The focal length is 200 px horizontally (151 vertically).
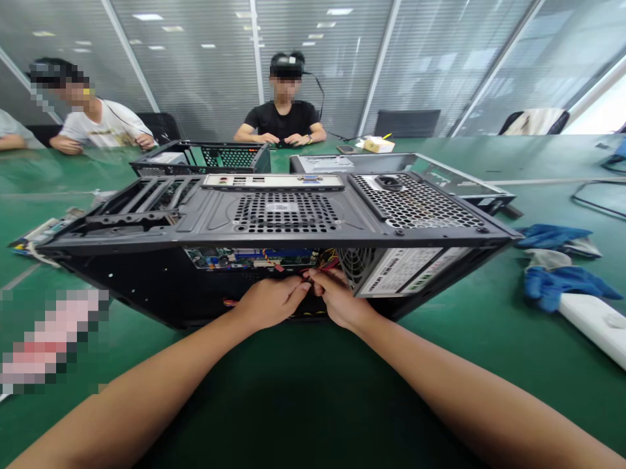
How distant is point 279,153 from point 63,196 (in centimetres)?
100.8

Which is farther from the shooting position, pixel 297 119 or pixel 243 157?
pixel 297 119

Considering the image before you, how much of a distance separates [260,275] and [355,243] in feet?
1.016

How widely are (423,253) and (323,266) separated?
17.9 centimetres

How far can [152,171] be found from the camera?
527 mm

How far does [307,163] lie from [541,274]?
59.2 centimetres

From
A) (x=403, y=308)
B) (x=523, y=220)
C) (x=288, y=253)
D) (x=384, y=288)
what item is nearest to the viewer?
(x=384, y=288)

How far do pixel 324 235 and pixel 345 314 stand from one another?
20.6 cm

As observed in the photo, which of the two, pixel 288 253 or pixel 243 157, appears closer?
pixel 288 253

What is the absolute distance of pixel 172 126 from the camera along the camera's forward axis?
5.026ft

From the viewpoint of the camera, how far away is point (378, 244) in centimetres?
16.1

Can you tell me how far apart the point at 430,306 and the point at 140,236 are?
18.36 inches

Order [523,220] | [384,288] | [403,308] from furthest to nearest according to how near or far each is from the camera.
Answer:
[523,220] > [403,308] > [384,288]

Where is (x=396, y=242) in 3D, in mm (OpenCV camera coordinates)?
(60, 9, 163)

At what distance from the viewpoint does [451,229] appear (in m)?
0.179

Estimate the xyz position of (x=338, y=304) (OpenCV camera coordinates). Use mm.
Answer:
(33, 133, 296)

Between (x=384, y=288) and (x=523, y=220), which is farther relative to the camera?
(x=523, y=220)

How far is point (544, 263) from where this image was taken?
519 millimetres

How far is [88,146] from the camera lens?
130.9cm

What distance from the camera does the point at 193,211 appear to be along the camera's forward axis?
165 millimetres

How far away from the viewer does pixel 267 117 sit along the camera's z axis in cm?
133.0

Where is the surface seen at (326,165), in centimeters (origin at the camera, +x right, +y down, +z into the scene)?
(3.3, -25.4, 59.2)

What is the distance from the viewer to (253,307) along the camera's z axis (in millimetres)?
274
